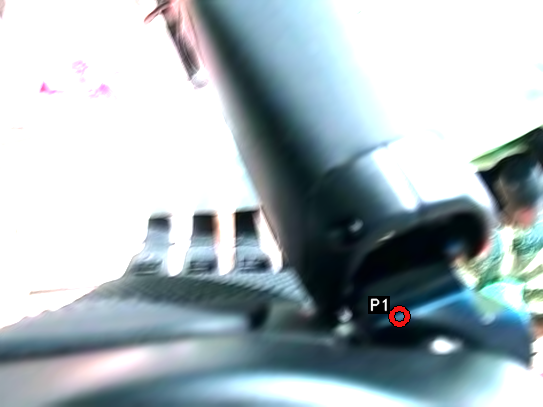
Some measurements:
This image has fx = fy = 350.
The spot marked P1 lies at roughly 6 cm from the camera.
